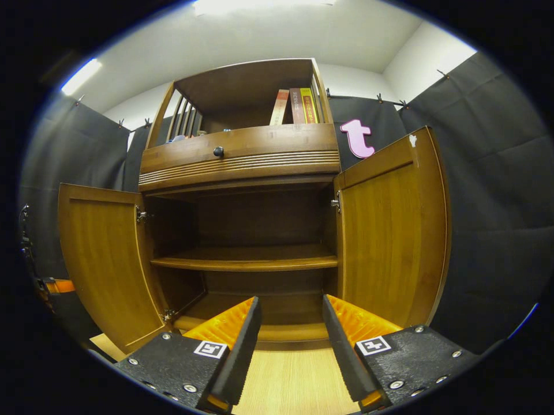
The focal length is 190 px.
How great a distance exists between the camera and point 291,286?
0.803 meters

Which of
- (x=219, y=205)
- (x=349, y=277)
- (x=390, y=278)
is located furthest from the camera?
(x=219, y=205)

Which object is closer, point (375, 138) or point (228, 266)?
point (228, 266)

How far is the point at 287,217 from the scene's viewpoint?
2.635ft

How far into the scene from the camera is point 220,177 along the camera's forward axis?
42.0 cm

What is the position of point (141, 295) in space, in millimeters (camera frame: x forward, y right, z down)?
(367, -399, 286)

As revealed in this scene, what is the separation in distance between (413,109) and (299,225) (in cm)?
126.1

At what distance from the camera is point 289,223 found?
800mm

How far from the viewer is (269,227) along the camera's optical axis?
80.8 centimetres

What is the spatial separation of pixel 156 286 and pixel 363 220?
0.609 metres

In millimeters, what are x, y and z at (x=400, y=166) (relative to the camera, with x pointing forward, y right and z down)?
(180, 147, -57)

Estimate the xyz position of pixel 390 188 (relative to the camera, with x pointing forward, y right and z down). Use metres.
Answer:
(0.209, 0.150, -0.030)

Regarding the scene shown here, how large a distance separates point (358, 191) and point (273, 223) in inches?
20.99

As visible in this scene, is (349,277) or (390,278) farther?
(349,277)

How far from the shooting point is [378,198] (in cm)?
24.3

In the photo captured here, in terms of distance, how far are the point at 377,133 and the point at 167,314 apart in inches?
58.00

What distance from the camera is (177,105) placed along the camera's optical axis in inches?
24.06

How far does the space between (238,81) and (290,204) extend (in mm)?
691

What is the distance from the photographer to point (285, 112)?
610mm

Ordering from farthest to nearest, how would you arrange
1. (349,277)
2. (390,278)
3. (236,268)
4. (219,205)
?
(219,205)
(236,268)
(349,277)
(390,278)

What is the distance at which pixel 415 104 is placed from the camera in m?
0.835

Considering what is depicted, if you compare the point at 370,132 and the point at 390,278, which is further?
the point at 370,132

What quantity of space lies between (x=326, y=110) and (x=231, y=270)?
0.563 m
